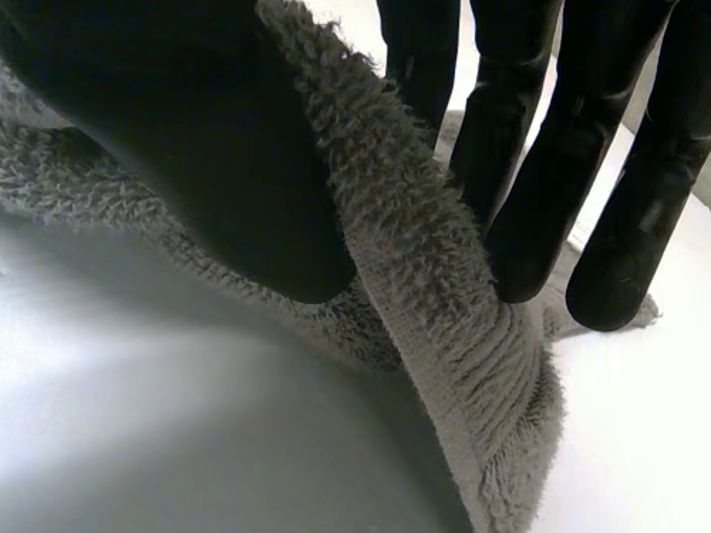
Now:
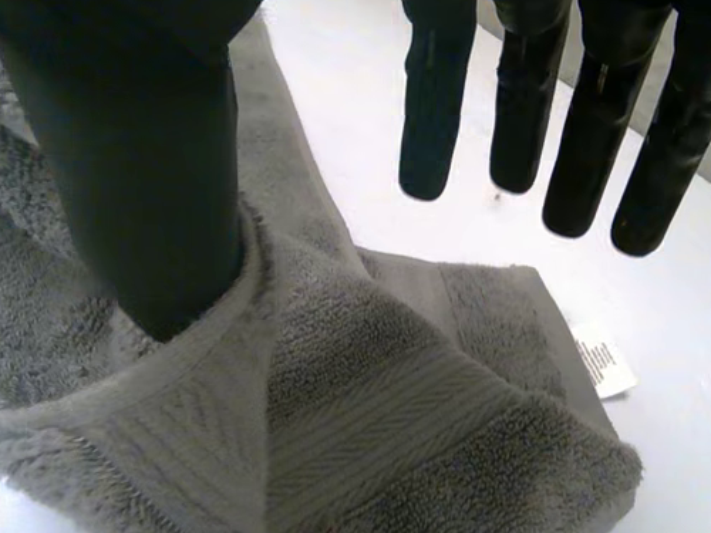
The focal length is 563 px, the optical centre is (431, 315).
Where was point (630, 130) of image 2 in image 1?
[694, 196]
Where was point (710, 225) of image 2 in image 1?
out of view
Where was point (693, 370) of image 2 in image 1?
out of view
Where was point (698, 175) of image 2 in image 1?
out of view
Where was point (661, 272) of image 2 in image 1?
out of view
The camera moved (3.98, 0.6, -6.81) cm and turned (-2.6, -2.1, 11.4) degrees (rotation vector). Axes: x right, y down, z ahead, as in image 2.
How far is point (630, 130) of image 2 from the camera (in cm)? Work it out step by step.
Match in image 1: (694, 196)
Lens distortion: small
Corrected for the turn = (694, 196) rotated by (2.6, 2.1, -11.4) degrees = (691, 113)
Shift in x = 691 - 630 = 61 px
Pixels from centre = 691 - 431 = 260 px
Depth = (focal length * move right - pixels from centre * move ahead) / shift = (563 * 3.98 - 260 * (-6.81)) / 61 = (2240.74 - (-1770.6)) / 61 = 4011.34 / 61 = 65.8 cm
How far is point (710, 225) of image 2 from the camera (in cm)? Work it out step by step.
Match in image 1: out of view, so can't triangulate
Estimated depth ~ 55.5 cm
